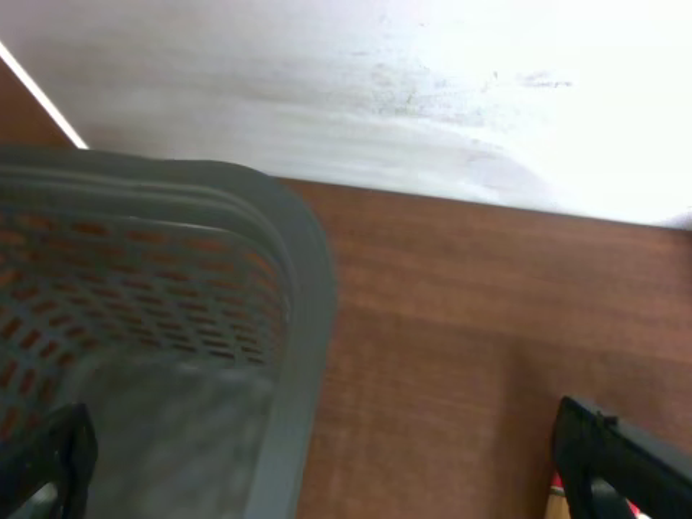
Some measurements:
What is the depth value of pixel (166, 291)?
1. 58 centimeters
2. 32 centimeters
2
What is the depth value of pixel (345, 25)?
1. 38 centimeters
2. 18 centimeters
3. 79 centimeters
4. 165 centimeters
1
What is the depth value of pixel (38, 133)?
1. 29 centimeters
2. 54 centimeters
2
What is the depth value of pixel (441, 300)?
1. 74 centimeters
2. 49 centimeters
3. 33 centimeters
2
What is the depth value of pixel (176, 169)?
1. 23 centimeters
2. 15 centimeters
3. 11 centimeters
1
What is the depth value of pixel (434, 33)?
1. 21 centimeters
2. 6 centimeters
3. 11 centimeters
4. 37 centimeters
4
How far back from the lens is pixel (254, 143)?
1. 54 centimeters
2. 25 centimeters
1
